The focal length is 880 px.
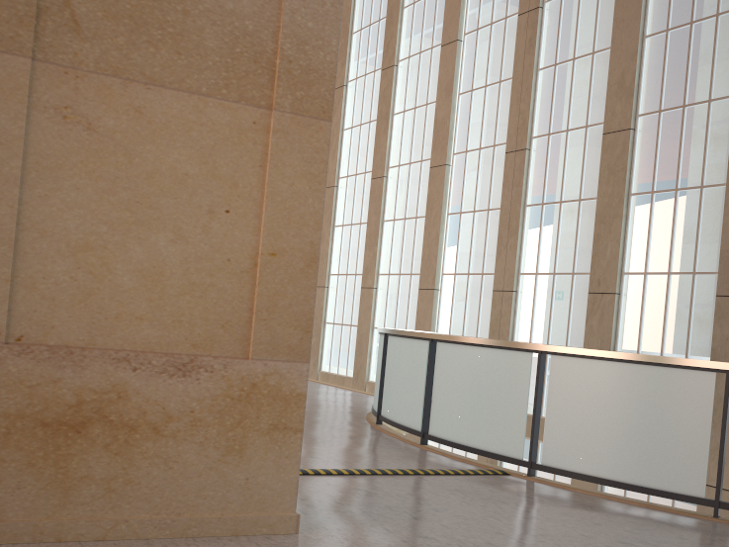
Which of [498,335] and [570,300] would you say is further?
[498,335]

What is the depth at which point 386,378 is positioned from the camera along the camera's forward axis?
1558 centimetres

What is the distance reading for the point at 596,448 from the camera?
428 inches

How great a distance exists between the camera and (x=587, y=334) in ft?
63.4

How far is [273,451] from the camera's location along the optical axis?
23.8 ft

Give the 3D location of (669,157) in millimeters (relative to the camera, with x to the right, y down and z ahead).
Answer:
(6157, -2331, 18172)

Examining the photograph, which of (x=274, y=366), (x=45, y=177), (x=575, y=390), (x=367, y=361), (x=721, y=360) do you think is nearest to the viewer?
(x=45, y=177)

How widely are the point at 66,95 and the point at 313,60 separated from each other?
208cm

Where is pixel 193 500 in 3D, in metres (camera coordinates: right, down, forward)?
(-1.37, 1.82, 6.89)

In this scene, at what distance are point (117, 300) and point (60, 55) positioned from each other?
6.07 ft

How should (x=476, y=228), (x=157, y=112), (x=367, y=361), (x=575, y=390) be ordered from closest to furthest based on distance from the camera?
(x=157, y=112), (x=575, y=390), (x=476, y=228), (x=367, y=361)

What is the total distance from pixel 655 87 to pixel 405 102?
9.87 metres

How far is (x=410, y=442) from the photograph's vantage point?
1381 centimetres

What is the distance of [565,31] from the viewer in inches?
840

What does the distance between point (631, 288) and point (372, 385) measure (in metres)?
10.4

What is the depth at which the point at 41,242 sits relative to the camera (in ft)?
20.8

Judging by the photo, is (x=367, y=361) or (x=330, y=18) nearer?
(x=330, y=18)

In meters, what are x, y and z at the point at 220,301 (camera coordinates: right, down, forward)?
(-1.17, 0.22, 7.05)

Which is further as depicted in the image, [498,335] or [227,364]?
[498,335]

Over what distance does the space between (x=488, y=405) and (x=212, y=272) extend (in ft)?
20.8

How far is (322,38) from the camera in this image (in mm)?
7495

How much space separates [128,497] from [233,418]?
1.03 meters

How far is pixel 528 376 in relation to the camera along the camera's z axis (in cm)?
1176
